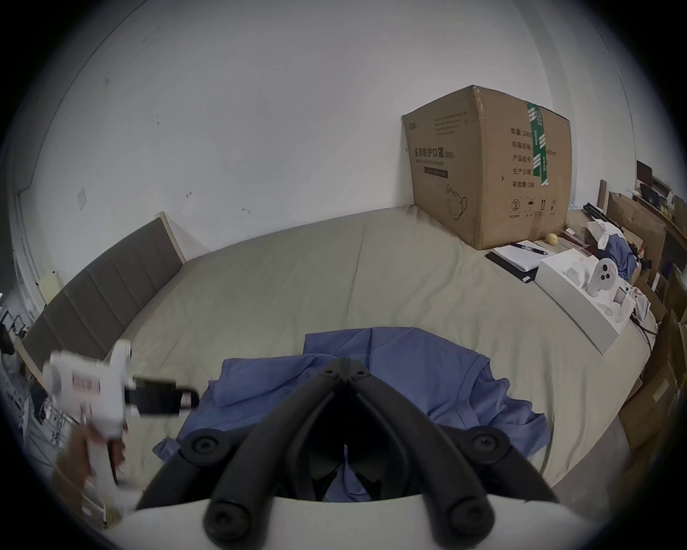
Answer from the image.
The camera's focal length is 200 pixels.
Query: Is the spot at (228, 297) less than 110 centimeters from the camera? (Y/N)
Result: Y
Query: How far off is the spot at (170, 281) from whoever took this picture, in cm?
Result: The spot at (170, 281) appears at a camera distance of 86.3 centimeters.
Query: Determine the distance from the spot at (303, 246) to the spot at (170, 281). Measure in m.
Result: The 3D distance between the spot at (303, 246) and the spot at (170, 281) comes to 0.814 meters.
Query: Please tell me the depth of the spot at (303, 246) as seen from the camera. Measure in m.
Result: The distance from the camera to the spot at (303, 246) is 0.795 meters.
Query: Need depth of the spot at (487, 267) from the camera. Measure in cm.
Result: Looking through the camera, the spot at (487, 267) is about 45.8 centimeters away.
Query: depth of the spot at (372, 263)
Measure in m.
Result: From the viewpoint of this photo, the spot at (372, 263) is 0.577 meters away.
